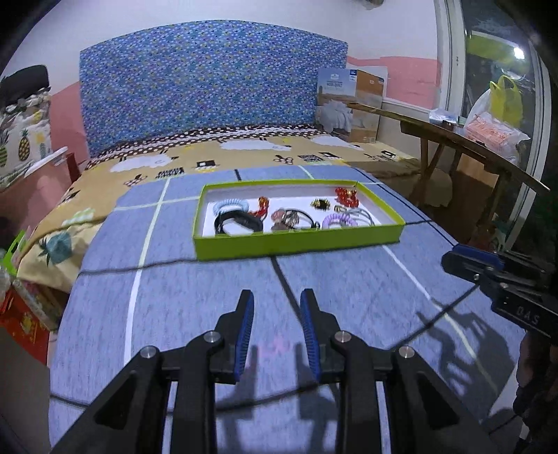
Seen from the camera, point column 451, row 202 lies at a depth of 37.6 in.
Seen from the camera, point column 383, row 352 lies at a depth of 2.8 in.
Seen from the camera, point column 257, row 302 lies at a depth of 7.6 in.
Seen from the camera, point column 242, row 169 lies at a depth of 18.6 in.
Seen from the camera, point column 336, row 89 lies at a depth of 45.0 in.
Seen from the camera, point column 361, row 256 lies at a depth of 9.9 in.
